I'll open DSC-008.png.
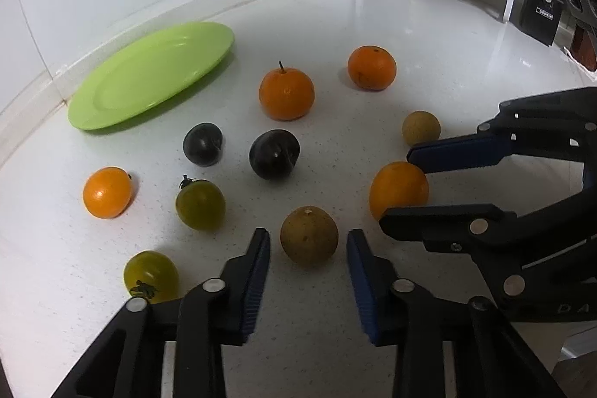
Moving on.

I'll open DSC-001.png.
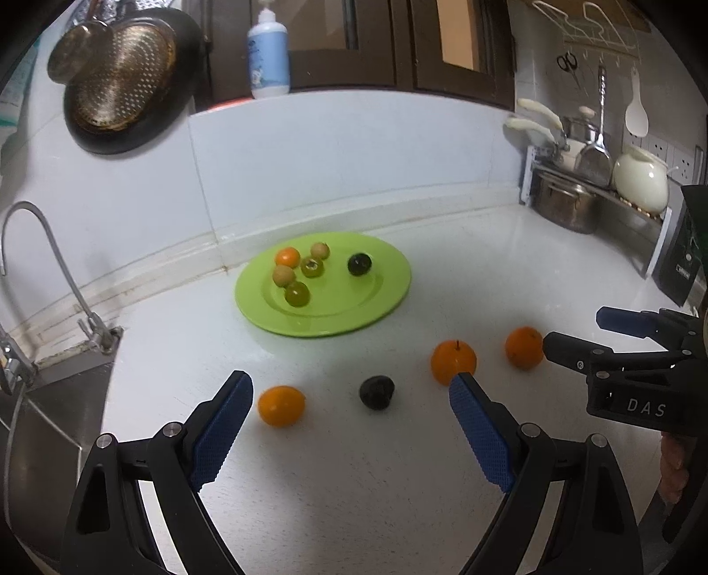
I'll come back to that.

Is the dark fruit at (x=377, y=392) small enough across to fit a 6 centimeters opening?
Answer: yes
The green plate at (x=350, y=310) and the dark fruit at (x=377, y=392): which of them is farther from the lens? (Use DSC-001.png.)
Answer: the green plate
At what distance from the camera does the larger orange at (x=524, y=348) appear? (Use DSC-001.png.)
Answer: 20.6 centimeters
